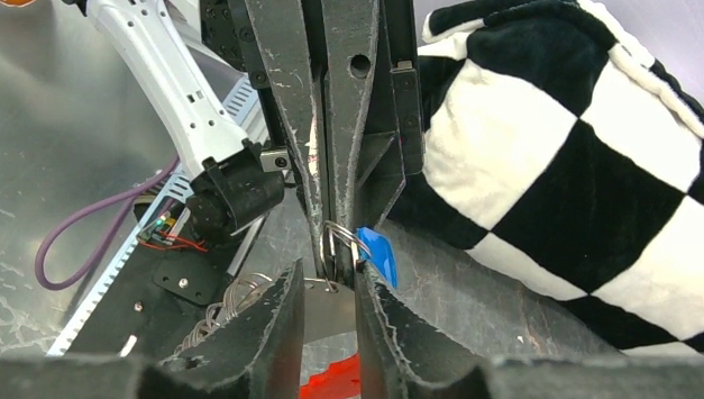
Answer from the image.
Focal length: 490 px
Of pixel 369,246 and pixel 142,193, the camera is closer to pixel 369,246.
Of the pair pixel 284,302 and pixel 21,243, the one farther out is pixel 21,243.
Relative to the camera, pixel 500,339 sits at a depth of 64.8 cm.
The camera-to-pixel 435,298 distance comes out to 64.8 cm.
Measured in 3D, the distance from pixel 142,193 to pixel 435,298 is 39.6 cm.
